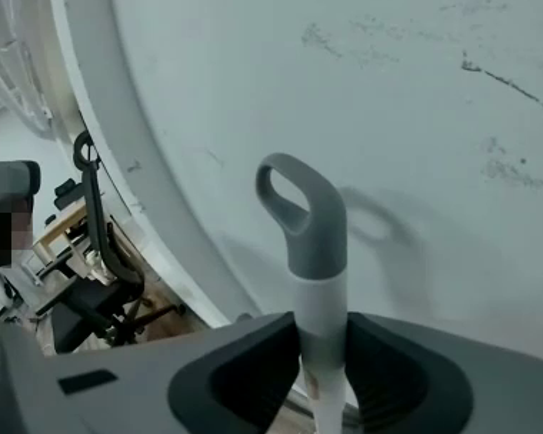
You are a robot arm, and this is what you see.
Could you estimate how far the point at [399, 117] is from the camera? 5.3 centimeters
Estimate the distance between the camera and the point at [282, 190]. 12.4 centimeters
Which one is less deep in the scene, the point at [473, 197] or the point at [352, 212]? The point at [473, 197]
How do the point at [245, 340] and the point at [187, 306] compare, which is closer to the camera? The point at [245, 340]
